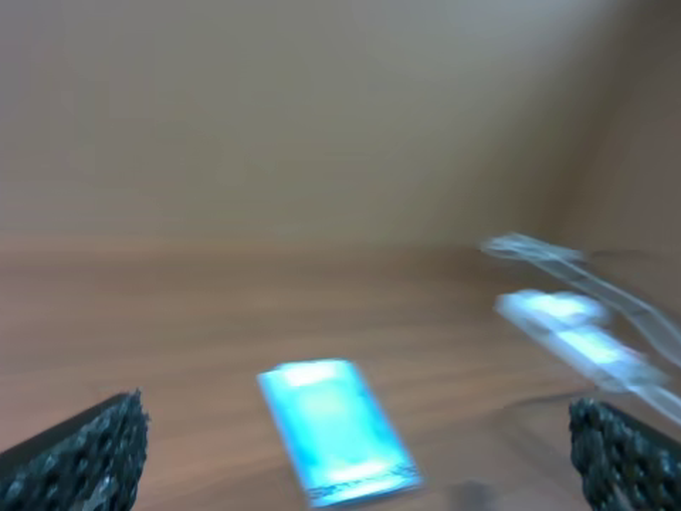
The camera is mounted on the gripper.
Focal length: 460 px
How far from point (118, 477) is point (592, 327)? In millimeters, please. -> 659 mm
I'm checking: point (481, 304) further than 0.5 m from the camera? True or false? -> true
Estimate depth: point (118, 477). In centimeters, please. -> 8.9 cm
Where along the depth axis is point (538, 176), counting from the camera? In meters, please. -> 0.907 m
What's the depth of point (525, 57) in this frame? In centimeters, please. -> 75.5 cm
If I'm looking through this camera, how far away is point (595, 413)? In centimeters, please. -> 8.8 cm
